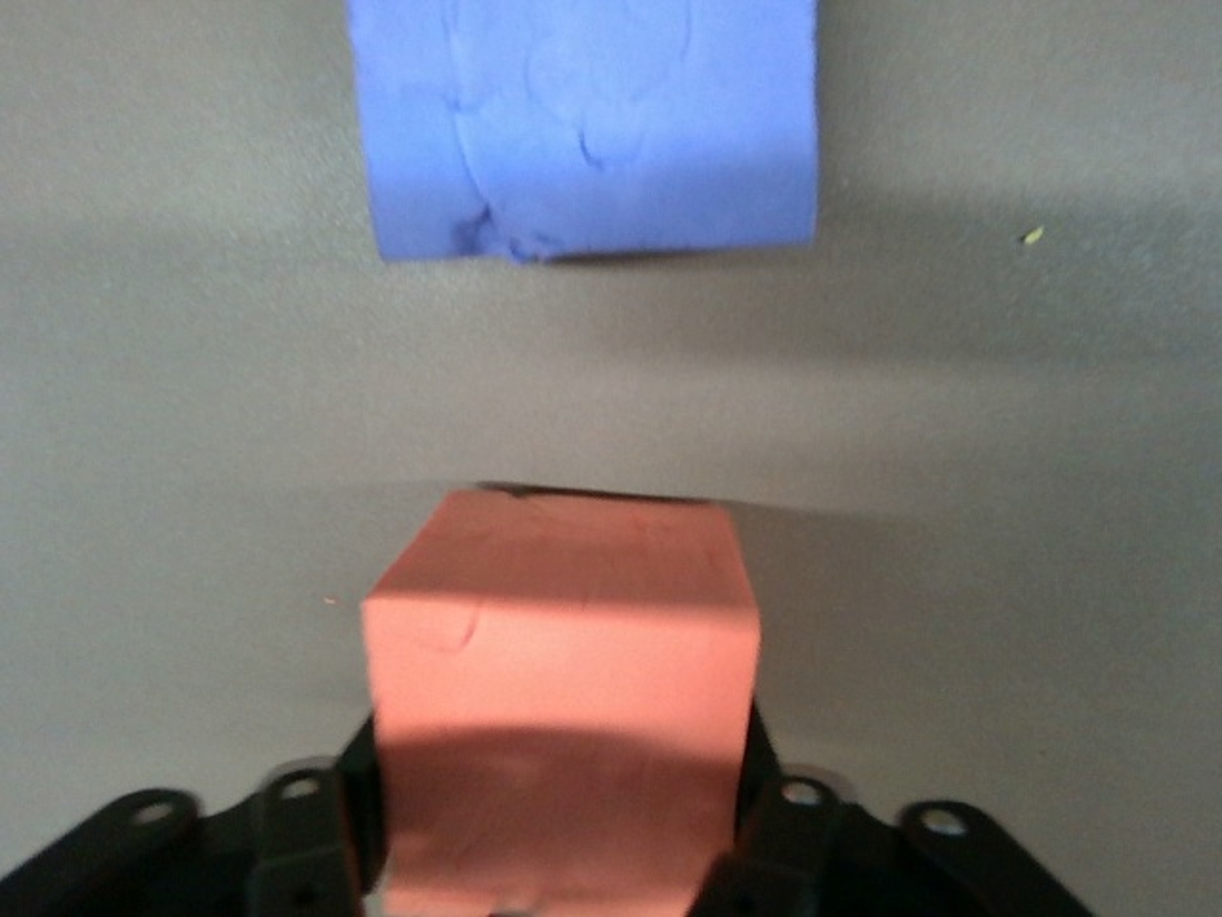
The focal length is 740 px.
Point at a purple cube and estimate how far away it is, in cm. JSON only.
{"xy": [583, 127], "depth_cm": 9.7}
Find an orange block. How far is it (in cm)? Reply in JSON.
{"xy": [558, 650], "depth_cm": 11.8}
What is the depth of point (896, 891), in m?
0.10
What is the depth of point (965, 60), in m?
0.14
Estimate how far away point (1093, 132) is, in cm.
14.1
